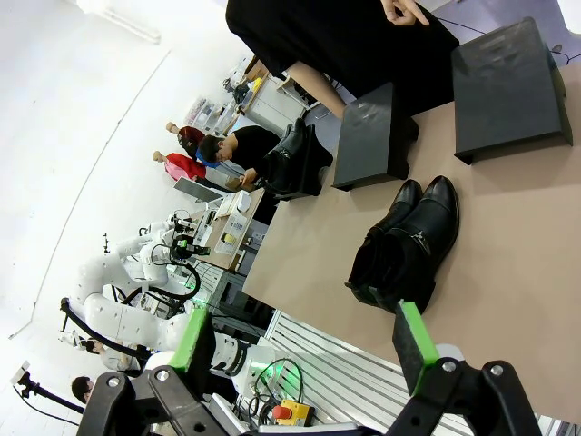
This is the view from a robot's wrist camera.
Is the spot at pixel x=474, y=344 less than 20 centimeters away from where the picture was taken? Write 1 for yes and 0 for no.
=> 0
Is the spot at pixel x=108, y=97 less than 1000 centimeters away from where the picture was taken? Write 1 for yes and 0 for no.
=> 1
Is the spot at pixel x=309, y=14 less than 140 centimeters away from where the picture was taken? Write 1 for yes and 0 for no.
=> 1
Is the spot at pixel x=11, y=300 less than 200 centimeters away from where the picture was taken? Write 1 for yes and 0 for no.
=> 0
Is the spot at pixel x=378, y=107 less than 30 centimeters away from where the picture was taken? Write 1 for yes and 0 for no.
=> 0
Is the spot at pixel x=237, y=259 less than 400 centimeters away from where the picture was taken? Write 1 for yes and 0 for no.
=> 1
